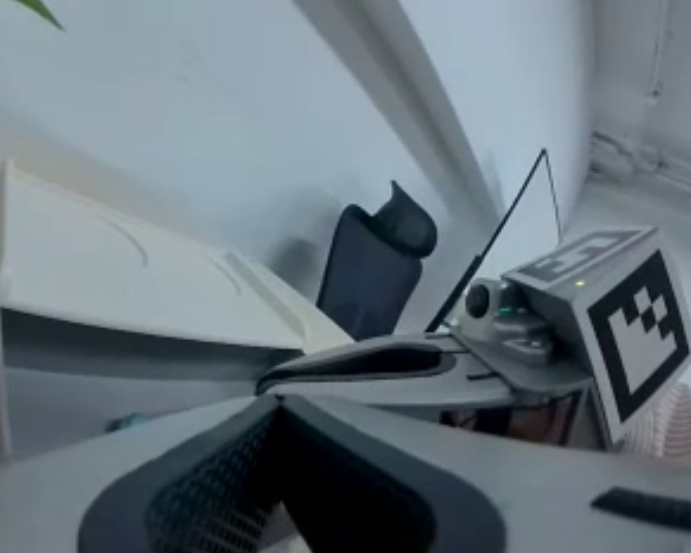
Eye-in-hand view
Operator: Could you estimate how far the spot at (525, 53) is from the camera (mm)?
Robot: The depth is 1367mm.
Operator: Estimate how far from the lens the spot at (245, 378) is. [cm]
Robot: Depth: 31.7cm.
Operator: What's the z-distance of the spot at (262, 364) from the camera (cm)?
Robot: It's about 31.7cm away.
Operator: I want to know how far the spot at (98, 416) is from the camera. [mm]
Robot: It's 180mm away.
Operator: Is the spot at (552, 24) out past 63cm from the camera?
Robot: yes
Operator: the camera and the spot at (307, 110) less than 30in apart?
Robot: no
